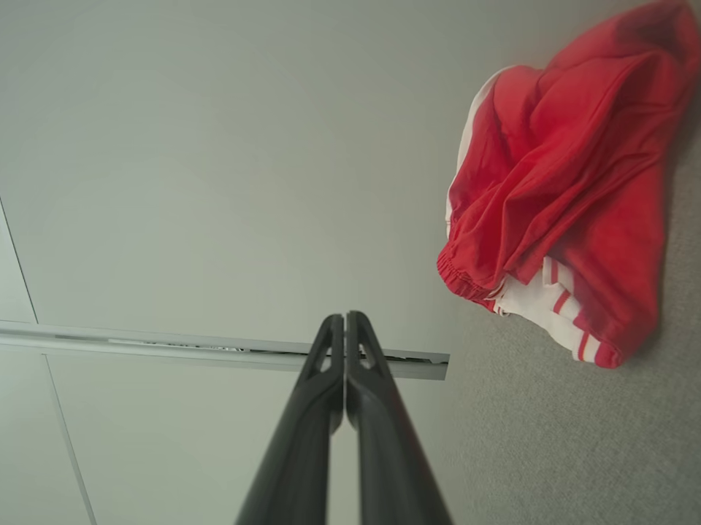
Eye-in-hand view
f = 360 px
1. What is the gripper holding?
The gripper isn't holding anything.
2. Can you tell me whether pixel (374, 86) or pixel (126, 329) is closer to the camera?
Pixel (374, 86)
3. Work out how far the garment at pixel (569, 189) is from the camera's viewpoint.
Approximately 22.3 centimetres
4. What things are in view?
A crumpled red and white garment, dark gripper jaws, pale panels with a metallic strip, and a grey textured surface are in view.
5. Which is closest to the camera between pixel (148, 41) and pixel (601, 150)?
Pixel (601, 150)
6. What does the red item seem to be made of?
It seems to be made of soft fabric.
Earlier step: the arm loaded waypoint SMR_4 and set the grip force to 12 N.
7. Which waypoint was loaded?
SMR_4
